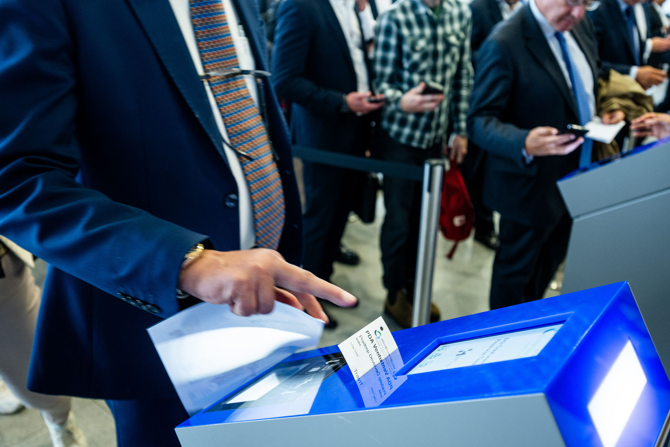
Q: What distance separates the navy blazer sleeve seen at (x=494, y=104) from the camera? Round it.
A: 2.5 m
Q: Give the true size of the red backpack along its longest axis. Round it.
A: 0.5 m
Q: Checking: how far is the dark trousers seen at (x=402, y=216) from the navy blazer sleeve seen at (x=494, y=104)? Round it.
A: 0.7 m
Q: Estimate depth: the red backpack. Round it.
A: 3.1 m
